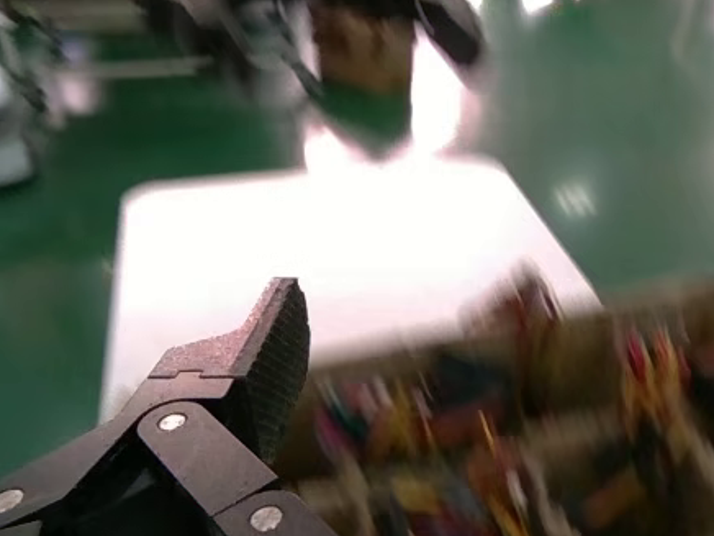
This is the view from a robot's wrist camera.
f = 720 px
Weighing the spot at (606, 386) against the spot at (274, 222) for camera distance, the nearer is the spot at (606, 386).
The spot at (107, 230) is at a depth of 2.13 m.
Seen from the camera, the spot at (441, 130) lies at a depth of 2.65 m.
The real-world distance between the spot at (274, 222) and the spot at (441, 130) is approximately 1.77 m.
